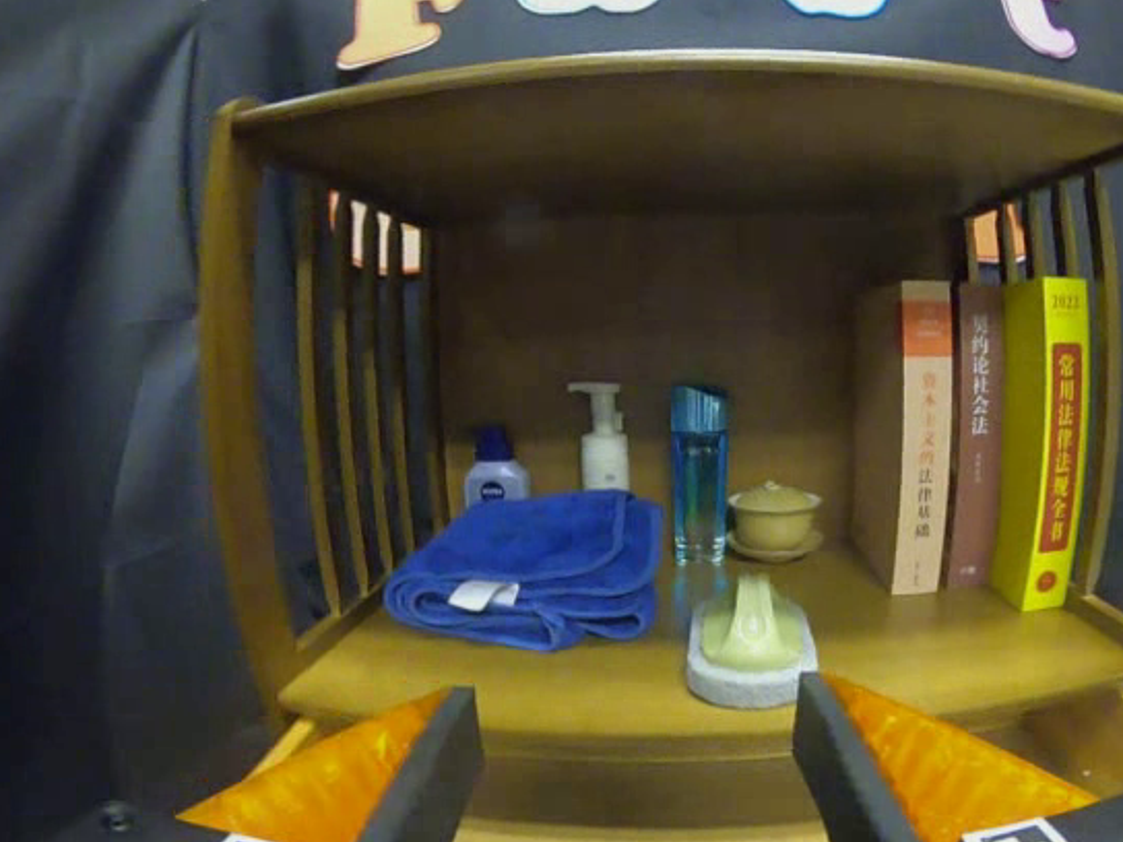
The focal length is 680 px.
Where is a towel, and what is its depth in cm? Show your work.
Location: (529, 568)
Edge pixels: (387, 586), (654, 564)
Size in the image = sqrt((654 - 387)**2 + (586 - 564)**2) = 268 px
Actual size ~ 19.2 cm
Depth = focal length * actual size / size in the image = 680 * 19.2 / 268 = 48.7 cm
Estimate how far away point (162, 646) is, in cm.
79.6
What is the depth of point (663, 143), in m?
0.408
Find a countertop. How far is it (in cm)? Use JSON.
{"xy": [936, 649], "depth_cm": 39.3}
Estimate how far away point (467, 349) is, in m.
0.666
